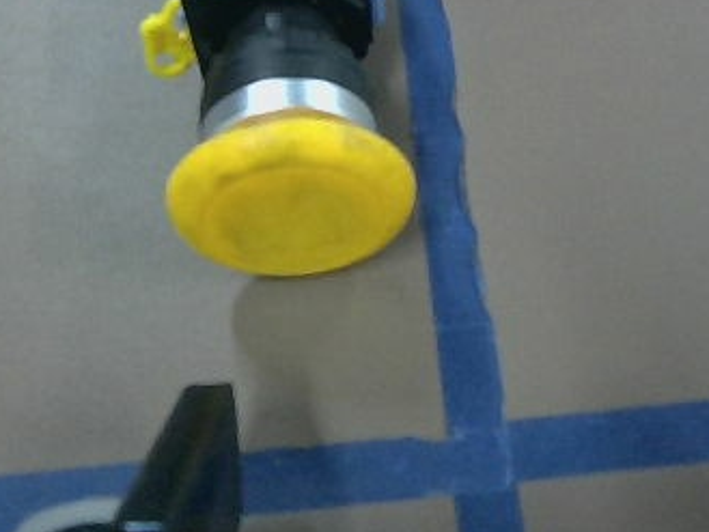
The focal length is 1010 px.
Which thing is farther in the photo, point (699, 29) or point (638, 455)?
point (699, 29)

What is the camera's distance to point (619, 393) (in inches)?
6.46

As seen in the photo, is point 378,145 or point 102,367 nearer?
point 378,145

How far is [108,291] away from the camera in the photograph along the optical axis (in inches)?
7.07

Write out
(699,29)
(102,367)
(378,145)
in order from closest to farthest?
1. (378,145)
2. (102,367)
3. (699,29)

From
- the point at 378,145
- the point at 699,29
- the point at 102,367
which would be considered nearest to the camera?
the point at 378,145

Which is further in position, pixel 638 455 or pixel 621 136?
pixel 621 136

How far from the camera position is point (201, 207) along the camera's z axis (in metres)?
0.16

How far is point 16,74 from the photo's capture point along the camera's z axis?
20.3cm

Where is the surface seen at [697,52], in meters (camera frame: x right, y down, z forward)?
(0.069, -0.043, 0.195)

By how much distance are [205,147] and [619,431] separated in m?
0.08

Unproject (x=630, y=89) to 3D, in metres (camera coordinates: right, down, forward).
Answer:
(0.054, -0.034, 0.191)

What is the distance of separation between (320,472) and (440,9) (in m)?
0.10

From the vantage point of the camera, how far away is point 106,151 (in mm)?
194

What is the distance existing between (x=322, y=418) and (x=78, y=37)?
0.10 meters

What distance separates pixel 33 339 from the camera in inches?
6.95

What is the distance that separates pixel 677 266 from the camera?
174 millimetres

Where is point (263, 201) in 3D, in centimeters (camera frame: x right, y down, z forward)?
(-1.4, -1.0, 15.6)

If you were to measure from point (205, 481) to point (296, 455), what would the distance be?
3.2 cm

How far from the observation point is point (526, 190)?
0.600 feet

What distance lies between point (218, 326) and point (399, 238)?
0.04m

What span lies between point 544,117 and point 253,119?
6.2 cm

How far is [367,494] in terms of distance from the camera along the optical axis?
0.16 meters
